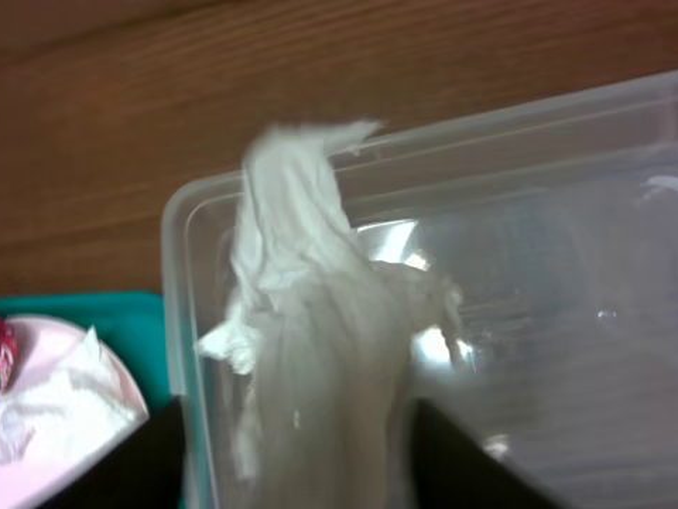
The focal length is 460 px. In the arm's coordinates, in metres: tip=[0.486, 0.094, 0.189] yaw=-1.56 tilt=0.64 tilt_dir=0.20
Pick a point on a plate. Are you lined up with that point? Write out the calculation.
Plate: pixel (16, 485)
Going straight down, the gripper lands at: (341, 370)
Error right in the image ~ -0.210 m
Error up in the image ~ -0.076 m
Image right, in the arm's axes = (cos(yaw), sin(yaw)) = (cos(-1.56), sin(-1.56)) = (0.011, -1.000)
Image up, in the arm's axes = (-sin(yaw), cos(yaw)) = (1.000, 0.011)
Move = error right * image right + error up * image up = -0.210 * (0.011, -1.000) + (-0.076) * (1.000, 0.011) = (-0.078, 0.209) m
Target = tip + move = (0.486, 0.094) + (-0.078, 0.209) = (0.408, 0.303) m
Length of the move = sqrt((-0.078)**2 + 0.209**2) = 0.223 m
Lined up (within 0.02 m)? 0.223 >= 0.02, so no
